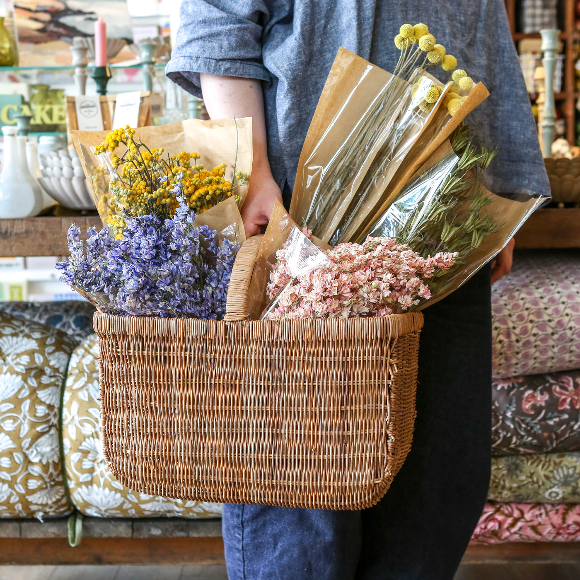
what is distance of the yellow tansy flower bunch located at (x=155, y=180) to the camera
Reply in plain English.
About 1.192 m from the camera.

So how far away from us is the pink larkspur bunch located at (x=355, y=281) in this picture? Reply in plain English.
Around 1.082 m.

